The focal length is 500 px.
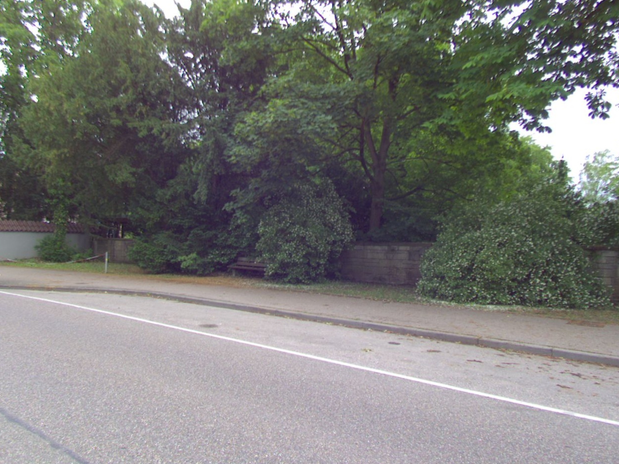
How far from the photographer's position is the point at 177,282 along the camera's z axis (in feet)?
50.5

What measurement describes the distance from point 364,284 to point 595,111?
7445mm

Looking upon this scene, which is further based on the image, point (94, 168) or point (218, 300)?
point (94, 168)

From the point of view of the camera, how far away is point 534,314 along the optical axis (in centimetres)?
1034

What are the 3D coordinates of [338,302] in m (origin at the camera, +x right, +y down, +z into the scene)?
(0.66, 1.58, 11.70)

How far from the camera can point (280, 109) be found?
10.7 metres

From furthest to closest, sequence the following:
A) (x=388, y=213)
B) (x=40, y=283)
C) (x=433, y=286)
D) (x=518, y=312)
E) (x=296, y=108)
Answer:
(x=388, y=213)
(x=40, y=283)
(x=433, y=286)
(x=296, y=108)
(x=518, y=312)

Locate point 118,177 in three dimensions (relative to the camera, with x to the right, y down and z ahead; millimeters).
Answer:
(-6391, -1754, 16119)

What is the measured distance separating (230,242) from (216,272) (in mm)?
1340

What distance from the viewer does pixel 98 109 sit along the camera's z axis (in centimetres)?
1507

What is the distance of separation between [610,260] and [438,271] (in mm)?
4118

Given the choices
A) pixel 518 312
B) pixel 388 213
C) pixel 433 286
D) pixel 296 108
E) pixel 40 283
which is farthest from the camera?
pixel 388 213

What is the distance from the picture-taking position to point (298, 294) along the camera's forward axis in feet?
42.2

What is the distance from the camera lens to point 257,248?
1453 cm

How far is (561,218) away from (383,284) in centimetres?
580

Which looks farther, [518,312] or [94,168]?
[94,168]

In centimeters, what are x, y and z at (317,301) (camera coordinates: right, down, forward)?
(17, 158, 1173)

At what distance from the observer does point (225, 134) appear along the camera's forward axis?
49.3 feet

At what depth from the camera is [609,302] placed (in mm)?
10999

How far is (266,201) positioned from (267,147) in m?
5.84

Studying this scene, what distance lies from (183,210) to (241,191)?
3.31 meters

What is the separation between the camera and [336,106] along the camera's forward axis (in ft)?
37.9

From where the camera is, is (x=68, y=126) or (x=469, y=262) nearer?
(x=469, y=262)
